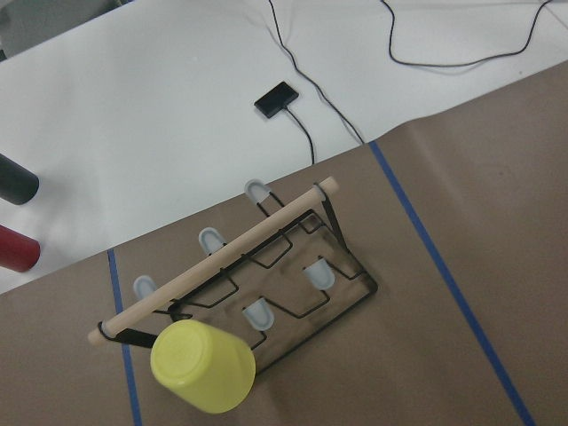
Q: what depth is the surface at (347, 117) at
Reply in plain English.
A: About 0.713 meters.
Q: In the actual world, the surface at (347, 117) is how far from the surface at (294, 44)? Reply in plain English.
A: Around 0.213 meters.
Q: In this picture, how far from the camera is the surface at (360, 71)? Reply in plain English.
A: Around 0.748 meters.
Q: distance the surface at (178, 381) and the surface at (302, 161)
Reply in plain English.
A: 0.444 meters or so.
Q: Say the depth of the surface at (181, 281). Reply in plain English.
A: Roughly 0.350 meters from the viewpoint.
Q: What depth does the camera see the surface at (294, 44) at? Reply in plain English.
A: 0.811 meters.
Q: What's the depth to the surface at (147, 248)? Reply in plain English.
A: Its depth is about 0.578 meters.
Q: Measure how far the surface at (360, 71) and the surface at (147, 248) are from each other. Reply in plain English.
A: Looks like 0.482 meters.
